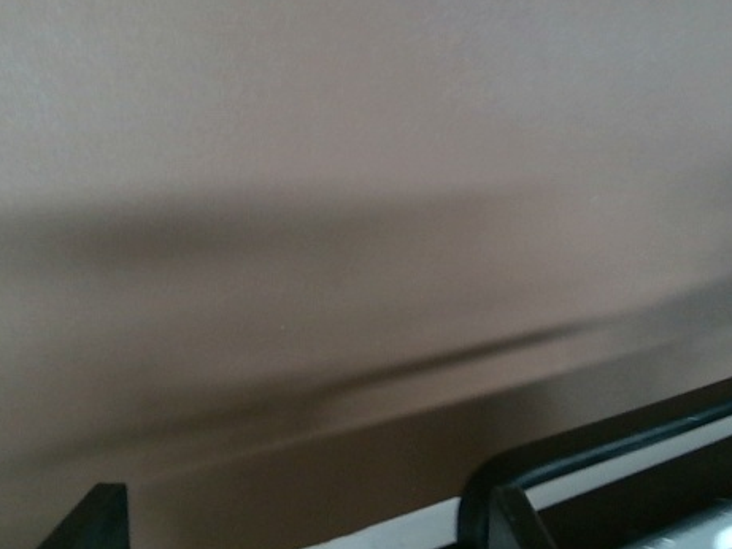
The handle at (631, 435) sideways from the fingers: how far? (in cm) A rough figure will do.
10 cm right.

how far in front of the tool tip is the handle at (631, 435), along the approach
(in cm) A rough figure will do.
4 cm.

